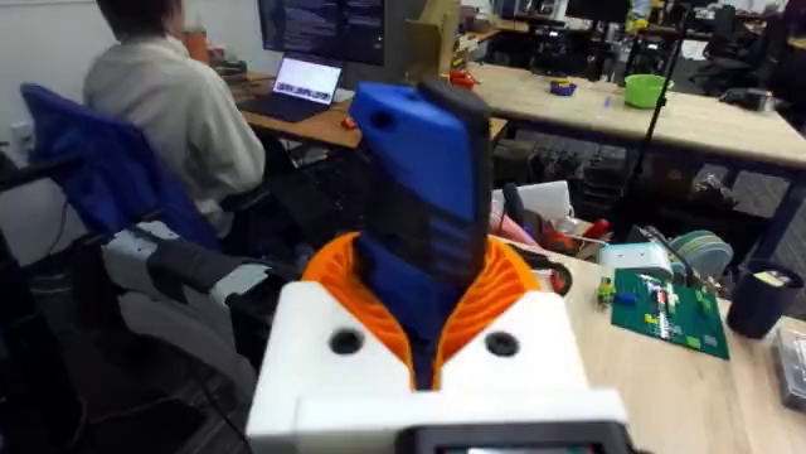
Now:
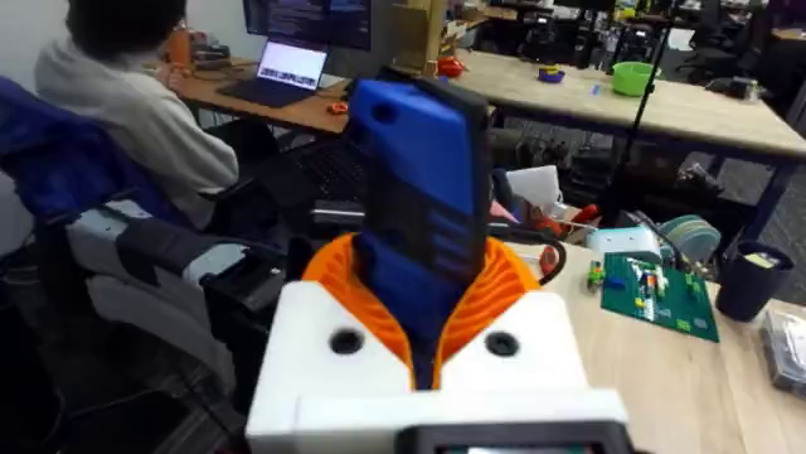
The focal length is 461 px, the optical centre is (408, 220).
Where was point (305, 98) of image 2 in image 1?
[320, 113]
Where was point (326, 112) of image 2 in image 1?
[341, 127]
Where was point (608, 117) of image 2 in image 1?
[620, 129]
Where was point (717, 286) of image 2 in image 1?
[728, 303]
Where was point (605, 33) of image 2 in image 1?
[617, 44]
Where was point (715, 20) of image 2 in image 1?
[730, 30]
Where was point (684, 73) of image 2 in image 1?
[698, 83]
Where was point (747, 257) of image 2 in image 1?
[757, 275]
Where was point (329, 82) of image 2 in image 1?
[343, 97]
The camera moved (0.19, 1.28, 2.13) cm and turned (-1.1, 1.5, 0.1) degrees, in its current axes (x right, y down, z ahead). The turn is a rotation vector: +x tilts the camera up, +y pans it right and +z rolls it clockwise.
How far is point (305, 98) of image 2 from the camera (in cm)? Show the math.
In image 1: (320, 113)
Lens distortion: small
Corrected for the turn = (320, 113) rotated by (1.1, -1.5, -0.1) degrees = (307, 103)
Shift in y = 103 − 98 = 5 px, too small to triangulate
Depth ≈ 175.2 cm
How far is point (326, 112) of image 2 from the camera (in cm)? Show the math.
In image 1: (341, 127)
Lens distortion: small
Corrected for the turn = (341, 127) rotated by (1.1, -1.5, -0.1) degrees = (328, 117)
Shift in y = 117 − 112 = 5 px, too small to triangulate
Depth ≈ 163.2 cm
